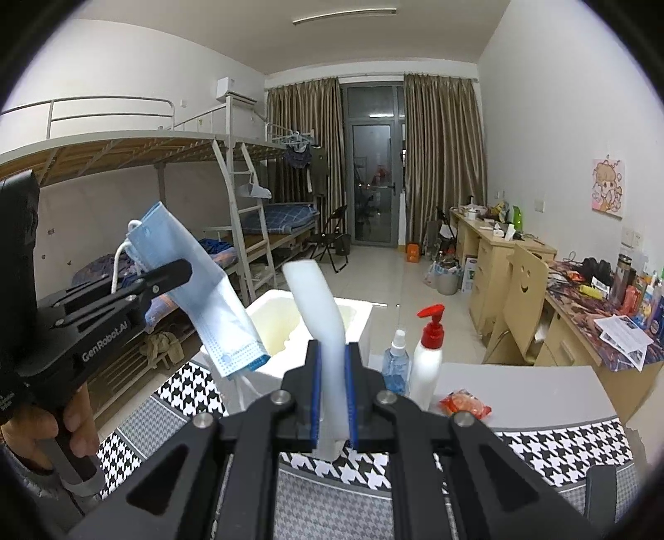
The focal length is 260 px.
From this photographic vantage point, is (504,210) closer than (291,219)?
Yes

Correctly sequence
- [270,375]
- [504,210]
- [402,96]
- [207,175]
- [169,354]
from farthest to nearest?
1. [402,96]
2. [207,175]
3. [504,210]
4. [169,354]
5. [270,375]

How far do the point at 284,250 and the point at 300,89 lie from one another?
2.63 meters

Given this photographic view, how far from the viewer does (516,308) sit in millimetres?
982

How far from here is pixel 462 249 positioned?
2.42m

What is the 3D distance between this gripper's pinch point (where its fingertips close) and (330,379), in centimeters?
1.9

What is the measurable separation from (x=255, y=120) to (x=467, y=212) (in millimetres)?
3361

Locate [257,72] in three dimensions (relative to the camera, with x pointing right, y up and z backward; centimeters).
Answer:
(-123.9, 346.8, -299.3)

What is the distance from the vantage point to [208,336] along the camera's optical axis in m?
0.17

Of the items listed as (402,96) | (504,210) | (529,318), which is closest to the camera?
(529,318)

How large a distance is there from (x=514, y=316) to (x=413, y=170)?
9.412ft

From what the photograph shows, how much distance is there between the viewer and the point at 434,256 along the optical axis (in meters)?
3.22

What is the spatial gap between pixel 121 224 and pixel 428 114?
154.75 inches

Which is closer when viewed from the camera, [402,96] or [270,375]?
[270,375]

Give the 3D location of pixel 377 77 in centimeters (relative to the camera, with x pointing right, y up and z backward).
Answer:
(68.2, 309.5, -286.3)

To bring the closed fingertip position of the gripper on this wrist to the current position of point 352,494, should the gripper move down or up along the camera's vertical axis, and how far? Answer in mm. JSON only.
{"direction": "down", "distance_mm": 228}

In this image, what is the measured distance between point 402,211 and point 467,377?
11.766 ft

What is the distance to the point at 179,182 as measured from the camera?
2.26 m

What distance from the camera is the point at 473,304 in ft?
6.24

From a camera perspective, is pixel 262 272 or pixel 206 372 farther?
pixel 262 272

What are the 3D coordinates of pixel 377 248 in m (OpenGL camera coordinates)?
(0.706, 0.549, -3.946)

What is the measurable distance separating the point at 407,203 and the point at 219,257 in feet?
9.02

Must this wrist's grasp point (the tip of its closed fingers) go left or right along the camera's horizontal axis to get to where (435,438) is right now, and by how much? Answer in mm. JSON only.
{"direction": "right", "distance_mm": 29}

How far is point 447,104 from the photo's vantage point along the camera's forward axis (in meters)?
2.69

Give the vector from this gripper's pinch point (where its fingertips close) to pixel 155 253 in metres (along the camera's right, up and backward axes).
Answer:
(-0.123, 0.057, -0.015)

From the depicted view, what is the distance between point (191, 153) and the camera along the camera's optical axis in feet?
6.21

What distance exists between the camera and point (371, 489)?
0.794ft
